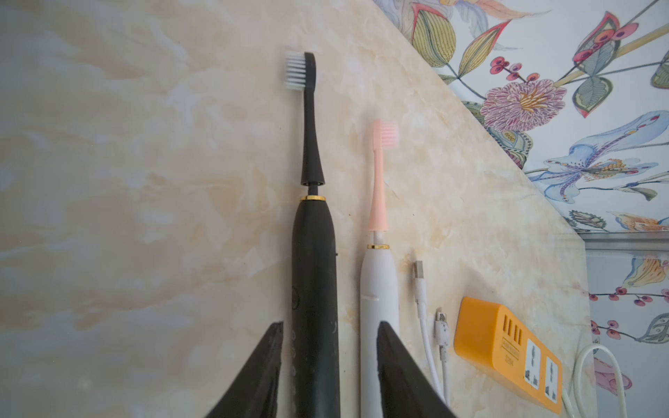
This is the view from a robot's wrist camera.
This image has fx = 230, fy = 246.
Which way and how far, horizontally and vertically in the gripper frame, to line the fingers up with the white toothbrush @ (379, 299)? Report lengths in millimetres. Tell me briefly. Shift 29 mm right and 22 mm down.
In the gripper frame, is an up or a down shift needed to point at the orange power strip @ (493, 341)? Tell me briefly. It's down in the gripper's frame.
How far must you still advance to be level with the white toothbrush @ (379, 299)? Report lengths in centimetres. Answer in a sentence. The approach depth from the fingertips to the white toothbrush @ (379, 299) is about 3.7 cm.
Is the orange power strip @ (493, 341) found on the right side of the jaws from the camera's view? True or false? true
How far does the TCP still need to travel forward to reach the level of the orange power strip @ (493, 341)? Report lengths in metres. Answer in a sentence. Counting only the direction the gripper points, the orange power strip @ (493, 341) is ahead of the jaw tips by 0.056 m.
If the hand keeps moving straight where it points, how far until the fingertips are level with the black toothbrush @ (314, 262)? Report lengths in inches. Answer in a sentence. The approach-axis offset between the TCP and the black toothbrush @ (314, 262) is 1.2 in.
